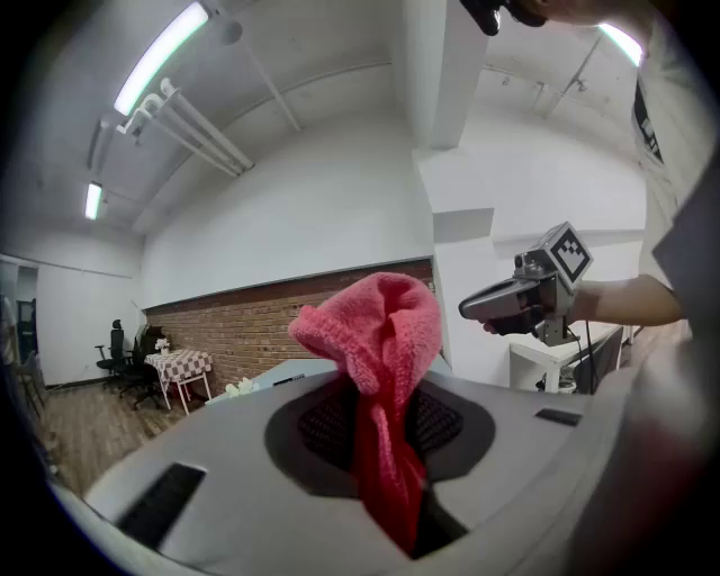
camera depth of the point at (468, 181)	33.9 inches
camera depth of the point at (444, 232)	38.0 inches
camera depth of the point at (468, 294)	37.7 inches
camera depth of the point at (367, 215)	46.4 inches
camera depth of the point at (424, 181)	35.2 inches
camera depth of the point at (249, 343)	55.3 inches
